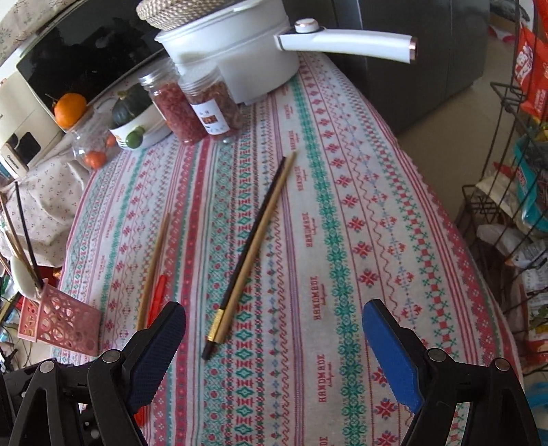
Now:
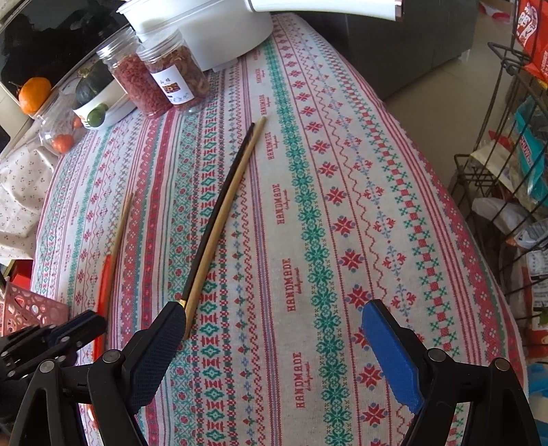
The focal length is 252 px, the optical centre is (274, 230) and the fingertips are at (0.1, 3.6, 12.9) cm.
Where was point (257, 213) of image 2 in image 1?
[289, 237]
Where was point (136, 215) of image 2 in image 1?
[175, 233]
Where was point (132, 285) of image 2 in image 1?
[170, 295]
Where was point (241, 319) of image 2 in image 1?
[273, 326]
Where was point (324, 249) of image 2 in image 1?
[345, 268]
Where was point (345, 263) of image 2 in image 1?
[363, 281]
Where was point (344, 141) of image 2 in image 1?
[364, 176]
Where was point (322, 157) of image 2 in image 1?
[345, 190]
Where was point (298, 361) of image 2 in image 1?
[321, 362]
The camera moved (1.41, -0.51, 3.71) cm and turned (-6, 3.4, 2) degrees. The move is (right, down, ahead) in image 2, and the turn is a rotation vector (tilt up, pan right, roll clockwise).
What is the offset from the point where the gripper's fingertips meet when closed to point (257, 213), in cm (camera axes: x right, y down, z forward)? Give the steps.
In image 1: (289, 237)
Lens distortion: small
Without the rotation = (289, 237) rotated by (6, -3.4, -2) degrees = (274, 210)
Parallax in x = 274 - 257 = 17 px
Pixels from centre = 274 - 274 = 0 px
Depth = (focal length * move right - pixels from centre * move ahead) / parallax = (252 * 1.41 - 0 * 3.71) / 17 = (355.32 - 0) / 17 = 355.32 / 17 = 20.9 cm
Right of the camera = (x - centre x) * depth / focal length = (257 - 274) * 20.9 / 252 = -1.4 cm
Down from the camera = (y - centre y) * depth / focal length = (213 - 230) * 20.9 / 252 = -1.4 cm
Offset = (right, down, depth) - fingertips = (-1.4, -1.4, 20.9) - (0.1, 3.6, 12.9) = (-1.5, -5.0, 8.0) cm
If I closed now, would that point be between the fingertips? no
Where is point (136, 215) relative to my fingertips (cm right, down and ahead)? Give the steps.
In image 1: (175, 233)
Lens distortion: too large to triangulate
Estimated depth ≈ 25.9 cm
Right of the camera ≈ -15.9 cm
Down from the camera ≈ -1.8 cm
Offset = (right, down, depth) - fingertips = (-15.9, -1.8, 25.9) - (0.1, 3.6, 12.9) = (-16.0, -5.4, 13.0) cm
If I closed now, would that point be between the fingertips? no
